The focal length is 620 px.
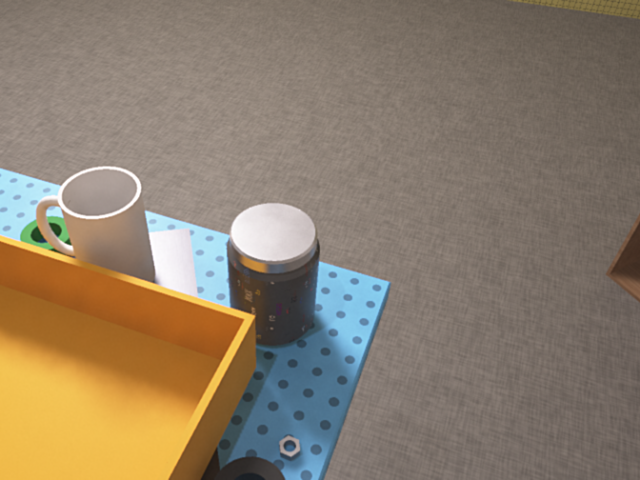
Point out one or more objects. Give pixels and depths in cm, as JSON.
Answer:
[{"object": "nut", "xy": [286, 453], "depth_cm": 50.0}, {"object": "mug", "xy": [103, 233], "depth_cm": 54.5}, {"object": "jar", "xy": [274, 270], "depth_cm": 51.2}]

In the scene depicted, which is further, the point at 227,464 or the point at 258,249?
the point at 258,249

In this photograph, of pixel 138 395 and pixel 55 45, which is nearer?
pixel 138 395

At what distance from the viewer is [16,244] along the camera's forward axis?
556 millimetres

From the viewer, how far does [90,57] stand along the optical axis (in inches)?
84.72

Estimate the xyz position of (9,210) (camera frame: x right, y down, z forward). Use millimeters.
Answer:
(-358, -33, 695)

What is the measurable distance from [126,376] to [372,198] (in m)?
1.206

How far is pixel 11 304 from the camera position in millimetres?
596

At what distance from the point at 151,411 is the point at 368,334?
21.3cm

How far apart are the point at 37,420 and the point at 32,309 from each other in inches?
4.97

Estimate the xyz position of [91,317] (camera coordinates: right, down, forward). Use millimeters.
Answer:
(-222, 76, 591)

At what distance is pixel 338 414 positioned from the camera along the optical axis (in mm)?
538

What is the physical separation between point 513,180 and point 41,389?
1.507 meters

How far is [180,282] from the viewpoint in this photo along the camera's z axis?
2.080 feet

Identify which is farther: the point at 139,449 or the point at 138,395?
the point at 138,395

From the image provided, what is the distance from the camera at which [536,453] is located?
3.880 feet

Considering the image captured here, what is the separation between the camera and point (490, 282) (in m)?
1.491

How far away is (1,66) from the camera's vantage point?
2079mm
